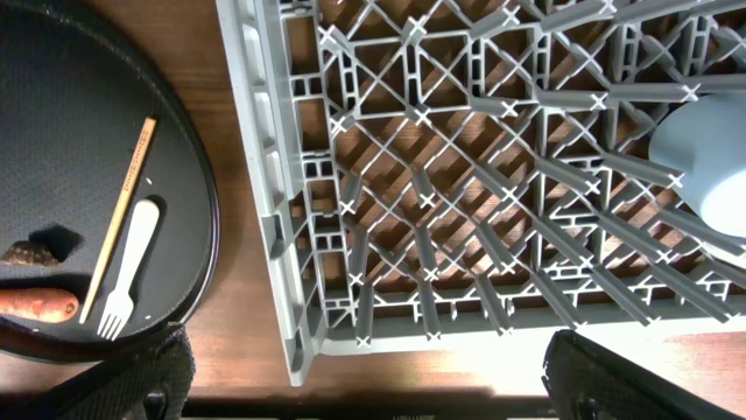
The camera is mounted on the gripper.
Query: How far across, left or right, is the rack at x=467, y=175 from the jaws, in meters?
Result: Right: 0.084 meters
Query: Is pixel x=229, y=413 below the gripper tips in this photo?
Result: Yes
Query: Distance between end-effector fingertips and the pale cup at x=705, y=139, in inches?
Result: Approx. 11.2 inches
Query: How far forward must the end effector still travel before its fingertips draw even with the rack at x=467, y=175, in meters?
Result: Approx. 0.242 meters
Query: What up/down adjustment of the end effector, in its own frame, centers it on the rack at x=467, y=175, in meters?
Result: Down: 0.039 meters
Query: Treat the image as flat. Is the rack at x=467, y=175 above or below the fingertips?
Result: Above
